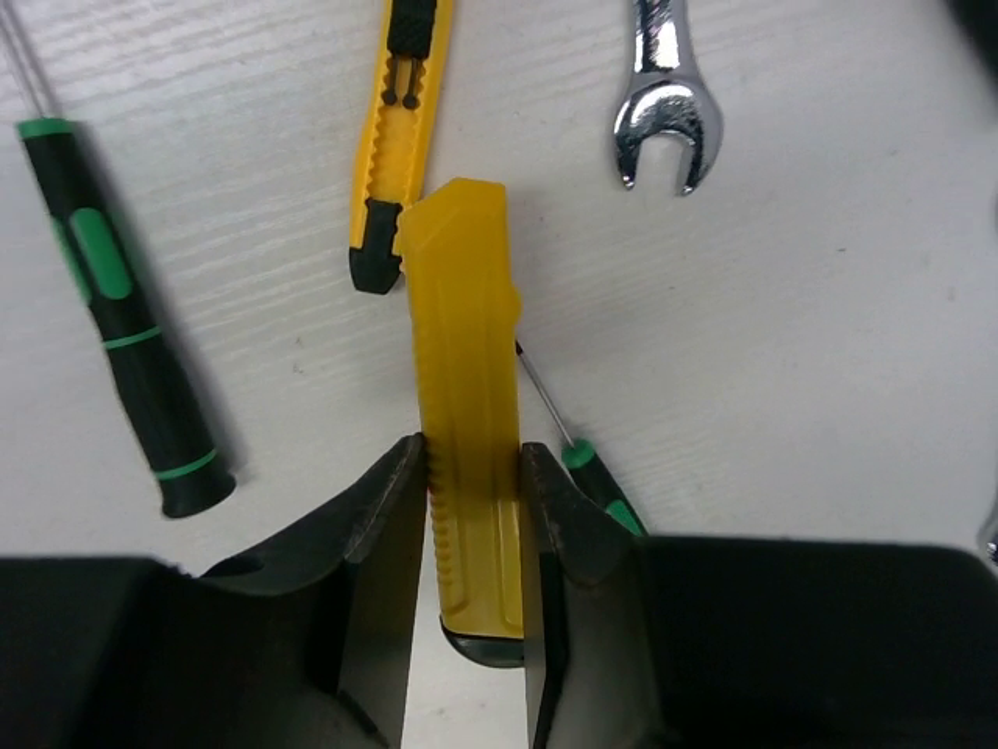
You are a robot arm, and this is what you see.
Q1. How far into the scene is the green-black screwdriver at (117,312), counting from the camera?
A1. around 5.6in

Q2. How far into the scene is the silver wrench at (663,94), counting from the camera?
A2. around 5.8in

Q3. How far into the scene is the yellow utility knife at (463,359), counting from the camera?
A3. around 5.2in

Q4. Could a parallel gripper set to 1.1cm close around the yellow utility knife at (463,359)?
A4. no

